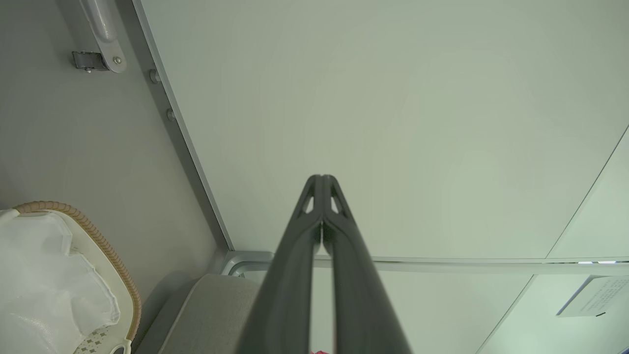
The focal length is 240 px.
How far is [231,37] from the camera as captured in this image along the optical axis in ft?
1.733

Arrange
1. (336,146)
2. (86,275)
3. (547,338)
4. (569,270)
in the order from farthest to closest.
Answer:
(547,338) → (569,270) → (336,146) → (86,275)

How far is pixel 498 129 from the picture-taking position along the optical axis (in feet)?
1.846

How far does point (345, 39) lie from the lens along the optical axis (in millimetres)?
508

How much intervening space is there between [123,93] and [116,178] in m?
0.204

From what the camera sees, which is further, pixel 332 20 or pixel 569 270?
pixel 569 270

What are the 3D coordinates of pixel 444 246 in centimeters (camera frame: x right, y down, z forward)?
(44.5, 27.0, 81.3)

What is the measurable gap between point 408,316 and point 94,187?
1.214 metres

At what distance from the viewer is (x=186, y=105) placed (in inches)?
24.68

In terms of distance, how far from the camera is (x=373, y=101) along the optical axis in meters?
0.572

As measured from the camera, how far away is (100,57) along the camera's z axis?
452 mm

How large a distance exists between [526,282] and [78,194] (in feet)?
4.532

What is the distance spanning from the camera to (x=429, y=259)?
0.862m

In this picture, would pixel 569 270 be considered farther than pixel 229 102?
Yes

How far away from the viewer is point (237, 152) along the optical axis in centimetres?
69.2

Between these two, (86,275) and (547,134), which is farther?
(547,134)

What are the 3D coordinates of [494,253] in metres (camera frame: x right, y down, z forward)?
(0.620, 0.299, 0.807)

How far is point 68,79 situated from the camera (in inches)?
17.07

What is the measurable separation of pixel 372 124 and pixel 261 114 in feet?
0.948

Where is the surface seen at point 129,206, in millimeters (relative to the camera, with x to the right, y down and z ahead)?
(-457, 94, 571)

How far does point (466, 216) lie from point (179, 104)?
0.893 meters

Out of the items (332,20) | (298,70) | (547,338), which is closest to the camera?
(332,20)

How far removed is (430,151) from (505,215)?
34.5cm
